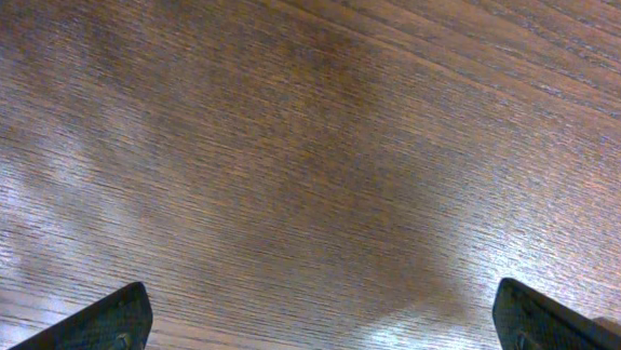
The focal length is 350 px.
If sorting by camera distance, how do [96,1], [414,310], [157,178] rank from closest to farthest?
[96,1], [157,178], [414,310]

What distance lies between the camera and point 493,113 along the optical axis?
0.13 metres

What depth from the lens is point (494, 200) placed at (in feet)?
0.46

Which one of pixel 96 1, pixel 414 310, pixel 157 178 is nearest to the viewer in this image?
pixel 96 1

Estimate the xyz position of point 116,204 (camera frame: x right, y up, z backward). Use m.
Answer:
(-0.077, -0.012, -0.143)

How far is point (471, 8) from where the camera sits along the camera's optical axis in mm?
117

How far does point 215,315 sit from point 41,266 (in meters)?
0.08

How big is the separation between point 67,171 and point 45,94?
0.03 m

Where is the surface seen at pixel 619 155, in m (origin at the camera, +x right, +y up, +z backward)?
(0.124, 0.008, -0.134)

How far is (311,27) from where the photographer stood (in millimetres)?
120

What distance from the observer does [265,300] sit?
0.518 ft

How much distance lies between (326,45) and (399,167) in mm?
53

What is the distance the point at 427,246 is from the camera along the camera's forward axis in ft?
0.49

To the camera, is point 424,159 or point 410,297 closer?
point 424,159

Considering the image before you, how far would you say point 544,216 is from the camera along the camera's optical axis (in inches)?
5.64

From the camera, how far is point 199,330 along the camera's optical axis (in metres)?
0.16

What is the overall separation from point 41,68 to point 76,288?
9.3 centimetres

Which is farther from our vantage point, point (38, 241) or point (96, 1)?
point (38, 241)

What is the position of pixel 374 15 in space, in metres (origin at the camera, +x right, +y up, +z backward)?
(0.022, 0.054, -0.118)

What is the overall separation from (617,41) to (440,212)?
8.8 centimetres

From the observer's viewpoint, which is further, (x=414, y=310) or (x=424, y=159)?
(x=414, y=310)

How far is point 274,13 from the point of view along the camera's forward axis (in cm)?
11.8

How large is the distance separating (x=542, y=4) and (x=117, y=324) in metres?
0.16
